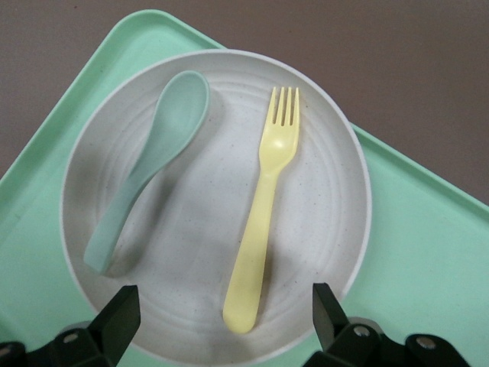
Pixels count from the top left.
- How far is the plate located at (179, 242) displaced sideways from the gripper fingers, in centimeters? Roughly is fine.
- 4 cm left
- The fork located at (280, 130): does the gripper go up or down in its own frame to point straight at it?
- up
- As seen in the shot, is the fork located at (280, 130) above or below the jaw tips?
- above
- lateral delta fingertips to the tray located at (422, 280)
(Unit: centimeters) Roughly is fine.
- 12 cm right
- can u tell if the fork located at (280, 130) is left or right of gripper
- right
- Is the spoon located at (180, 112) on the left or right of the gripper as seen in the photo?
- left
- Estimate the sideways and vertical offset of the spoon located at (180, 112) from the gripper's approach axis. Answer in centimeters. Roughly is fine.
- 3 cm left / 10 cm up
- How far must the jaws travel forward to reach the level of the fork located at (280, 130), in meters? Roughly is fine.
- ~0.04 m
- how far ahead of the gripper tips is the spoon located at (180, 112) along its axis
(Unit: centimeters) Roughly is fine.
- ~5 cm
